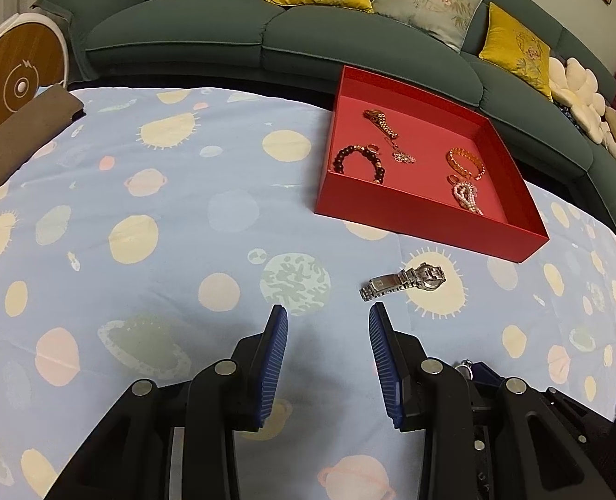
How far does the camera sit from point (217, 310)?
0.185 metres

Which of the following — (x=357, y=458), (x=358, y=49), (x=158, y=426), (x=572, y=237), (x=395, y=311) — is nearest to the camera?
(x=158, y=426)

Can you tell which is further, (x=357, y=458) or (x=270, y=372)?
(x=357, y=458)

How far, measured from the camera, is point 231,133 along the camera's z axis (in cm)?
28.0

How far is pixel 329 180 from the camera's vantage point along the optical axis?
0.676 feet

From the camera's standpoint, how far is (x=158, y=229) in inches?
8.17

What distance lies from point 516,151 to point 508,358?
3.279 feet

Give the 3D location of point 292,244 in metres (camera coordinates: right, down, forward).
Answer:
(-0.012, -0.004, 0.222)

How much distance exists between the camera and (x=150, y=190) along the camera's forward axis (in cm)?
22.5

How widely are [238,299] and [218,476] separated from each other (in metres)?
0.151

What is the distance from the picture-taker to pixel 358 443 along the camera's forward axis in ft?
0.494

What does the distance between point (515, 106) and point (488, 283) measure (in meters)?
0.867

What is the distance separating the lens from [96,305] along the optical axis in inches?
6.48

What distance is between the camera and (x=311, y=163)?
0.275 m

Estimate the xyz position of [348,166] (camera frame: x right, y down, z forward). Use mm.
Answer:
(41, -86, 282)

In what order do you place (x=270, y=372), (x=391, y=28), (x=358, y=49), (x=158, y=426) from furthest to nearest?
(x=391, y=28), (x=358, y=49), (x=270, y=372), (x=158, y=426)

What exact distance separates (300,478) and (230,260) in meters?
0.157

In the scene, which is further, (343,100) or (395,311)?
(343,100)

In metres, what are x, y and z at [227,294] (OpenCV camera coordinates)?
(-0.056, 0.031, 0.192)

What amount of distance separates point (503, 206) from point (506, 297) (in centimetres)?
13.6

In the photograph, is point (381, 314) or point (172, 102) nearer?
point (381, 314)

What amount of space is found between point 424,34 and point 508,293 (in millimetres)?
1051

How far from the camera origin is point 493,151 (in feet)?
1.073
